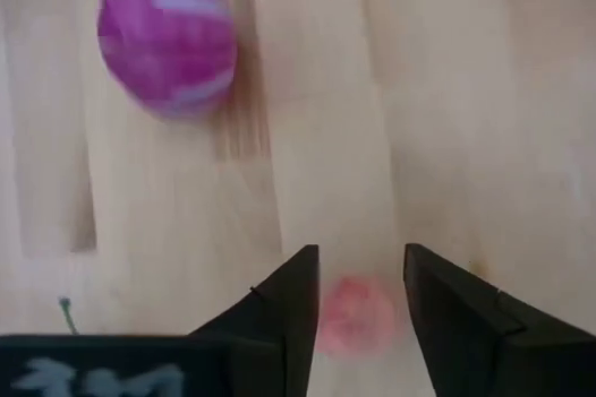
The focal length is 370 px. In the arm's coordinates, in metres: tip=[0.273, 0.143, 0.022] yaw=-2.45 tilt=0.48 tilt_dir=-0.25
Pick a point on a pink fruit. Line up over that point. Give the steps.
Pink fruit: at (167, 35)
Spot straight below the gripper: (375, 246)
Gap right in the picture ~ -0.058 m
Gap up in the picture ~ 0.068 m
Picture right, in the arm's axes = (cos(yaw), sin(yaw)) = (cos(-2.45), sin(-2.45)) = (-0.770, -0.638)
Picture up, in the arm's axes = (-sin(yaw), cos(yaw)) = (0.638, -0.770)
Move = gap right * picture right + gap up * picture up = -0.058 * (-0.770, -0.638) + 0.068 * (0.638, -0.770) = (0.088, -0.015) m
Goal = tip + move = (0.273, 0.143) + (0.088, -0.015) = (0.361, 0.128) m
Length of the move = sqrt(0.088**2 + (-0.015)**2) = 0.089 m
Already lined up (within 0.02 m)? 0.089 >= 0.02, so no
